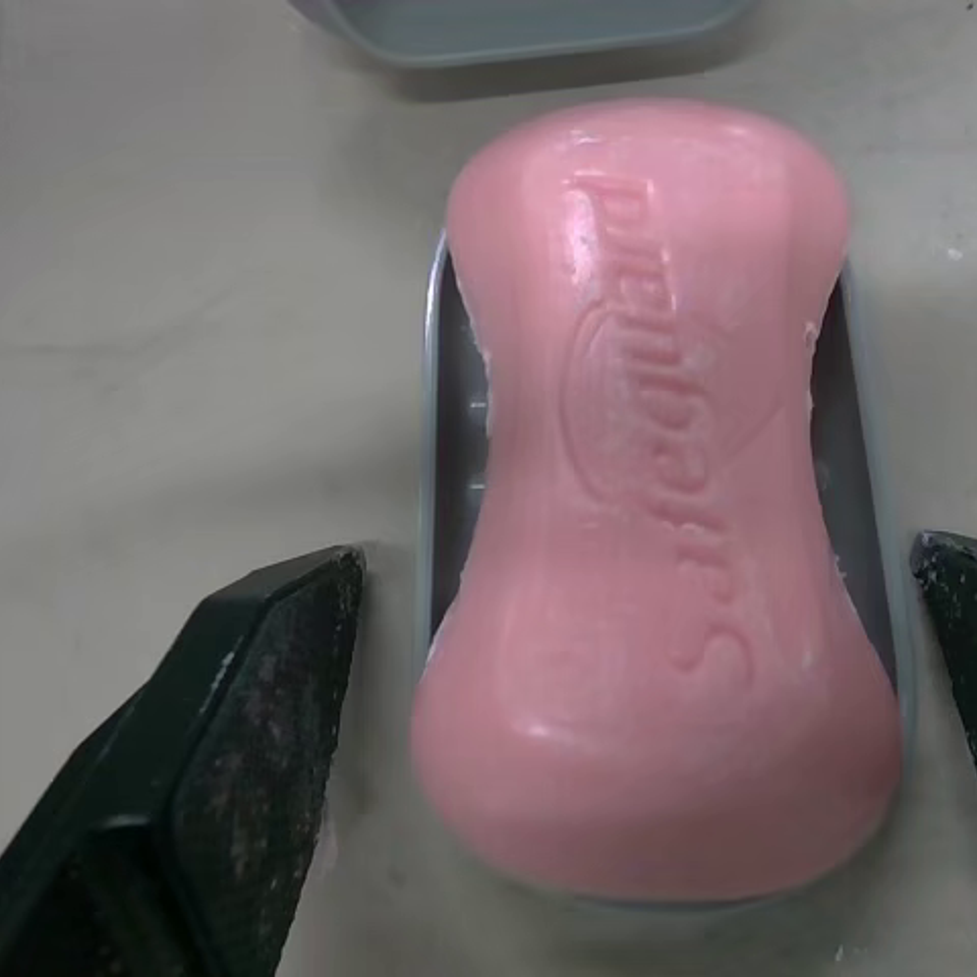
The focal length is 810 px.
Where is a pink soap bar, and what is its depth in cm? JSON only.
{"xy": [660, 593], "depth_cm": 7.5}
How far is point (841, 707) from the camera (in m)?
0.076
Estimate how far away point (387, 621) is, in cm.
10.4
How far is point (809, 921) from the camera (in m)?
0.088
